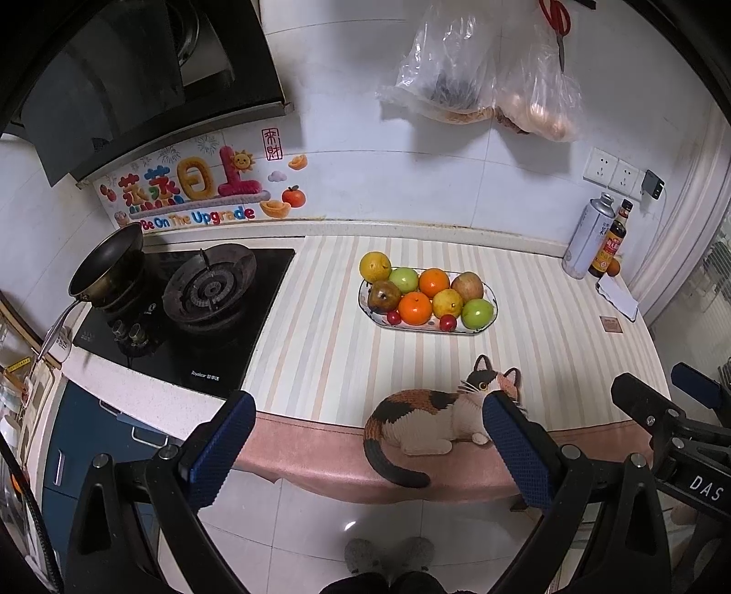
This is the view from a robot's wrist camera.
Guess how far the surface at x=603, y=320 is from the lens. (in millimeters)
The camera is 517 millimeters from the surface at x=603, y=320.
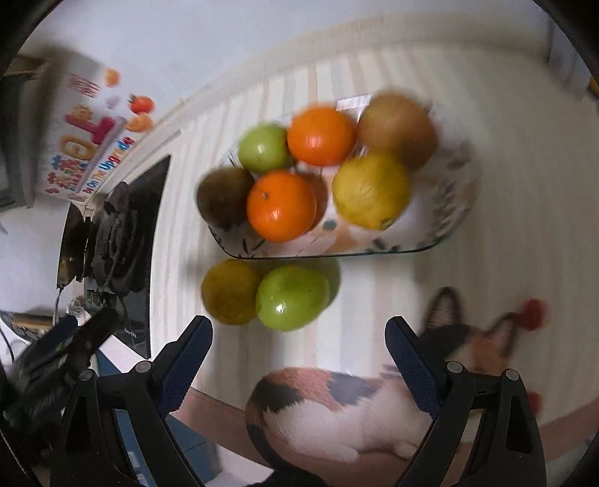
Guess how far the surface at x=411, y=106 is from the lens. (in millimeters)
The camera is 126 millimeters from the surface at x=411, y=106.
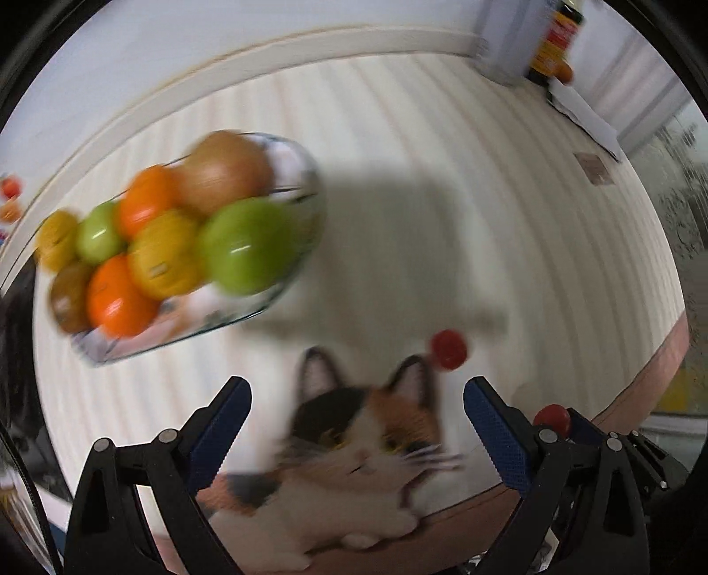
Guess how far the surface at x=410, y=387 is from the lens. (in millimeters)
The camera is 175 millimeters from the surface at x=410, y=387.
